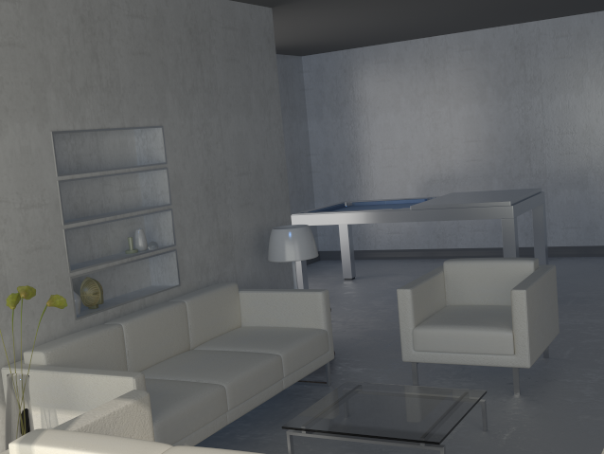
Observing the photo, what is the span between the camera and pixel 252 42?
6.03 meters

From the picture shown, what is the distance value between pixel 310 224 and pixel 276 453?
151 inches

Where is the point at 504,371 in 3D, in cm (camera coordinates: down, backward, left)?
(88, -514, -123)

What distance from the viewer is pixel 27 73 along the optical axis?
4132mm

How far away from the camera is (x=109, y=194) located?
4948mm

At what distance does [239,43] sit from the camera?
19.3 feet

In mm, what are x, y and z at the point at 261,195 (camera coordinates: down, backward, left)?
(-226, -6083, 292)

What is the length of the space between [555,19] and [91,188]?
5.86 meters

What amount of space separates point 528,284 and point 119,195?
2.43m

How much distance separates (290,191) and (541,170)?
9.22ft

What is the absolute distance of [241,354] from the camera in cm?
457

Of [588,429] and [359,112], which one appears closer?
[588,429]

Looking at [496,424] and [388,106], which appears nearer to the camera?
[496,424]

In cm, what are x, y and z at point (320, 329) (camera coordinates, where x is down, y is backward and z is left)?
(62, -507, -11)

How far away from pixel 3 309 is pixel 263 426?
4.94ft

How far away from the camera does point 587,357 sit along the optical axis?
527cm

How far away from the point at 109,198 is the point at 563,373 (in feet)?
9.44

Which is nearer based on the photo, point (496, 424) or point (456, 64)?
point (496, 424)

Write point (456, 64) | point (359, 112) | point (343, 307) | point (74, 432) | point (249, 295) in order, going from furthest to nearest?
point (359, 112), point (456, 64), point (343, 307), point (249, 295), point (74, 432)

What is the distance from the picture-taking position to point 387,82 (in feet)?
32.0

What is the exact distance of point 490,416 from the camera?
14.3 feet

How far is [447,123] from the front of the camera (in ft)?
31.1

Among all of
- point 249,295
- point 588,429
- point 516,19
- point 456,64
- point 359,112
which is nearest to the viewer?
point 588,429
